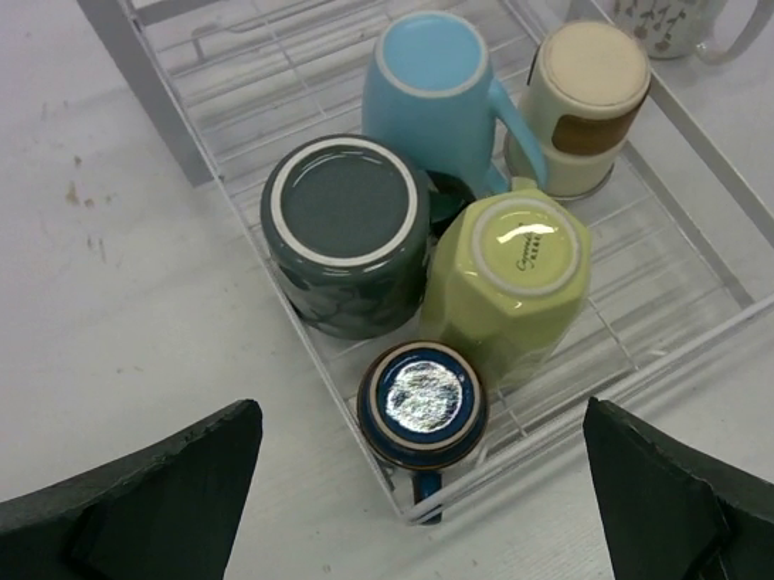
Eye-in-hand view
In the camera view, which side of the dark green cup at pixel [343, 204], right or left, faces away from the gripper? left
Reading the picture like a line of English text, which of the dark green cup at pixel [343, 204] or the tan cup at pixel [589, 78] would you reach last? the tan cup
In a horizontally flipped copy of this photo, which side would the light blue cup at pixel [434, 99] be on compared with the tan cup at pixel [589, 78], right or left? right
